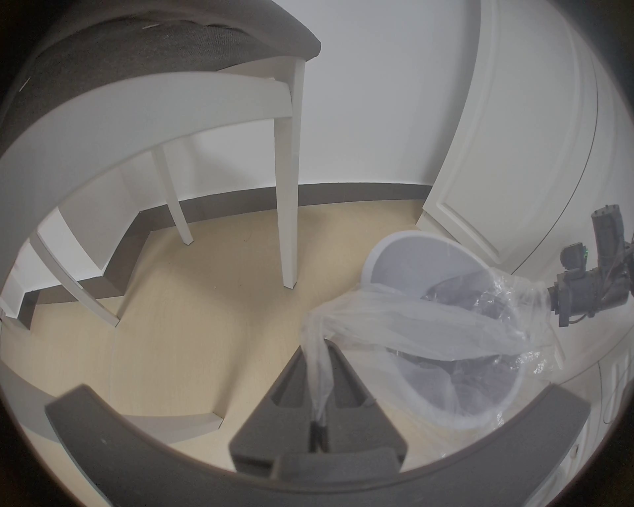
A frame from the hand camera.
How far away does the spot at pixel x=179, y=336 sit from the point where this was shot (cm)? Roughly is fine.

29

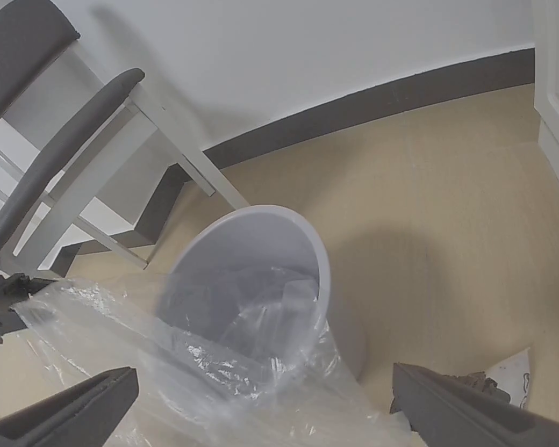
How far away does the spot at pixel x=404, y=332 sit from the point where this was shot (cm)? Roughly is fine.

38

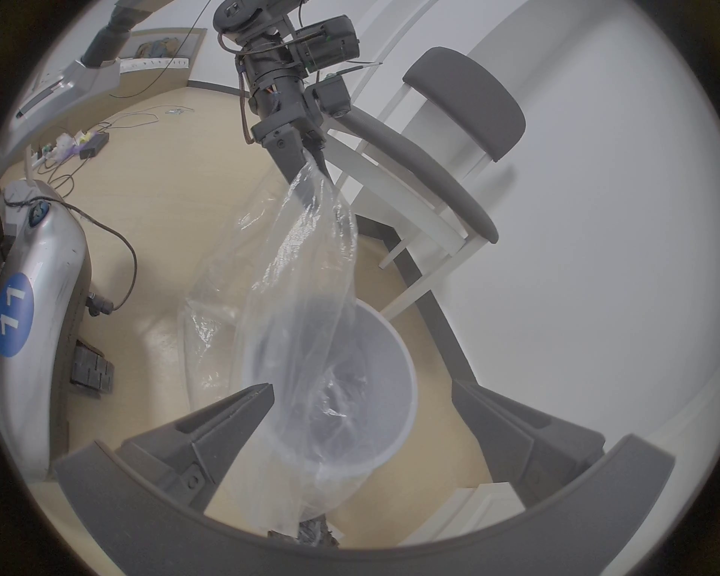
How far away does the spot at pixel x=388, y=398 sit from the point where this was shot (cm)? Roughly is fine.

26

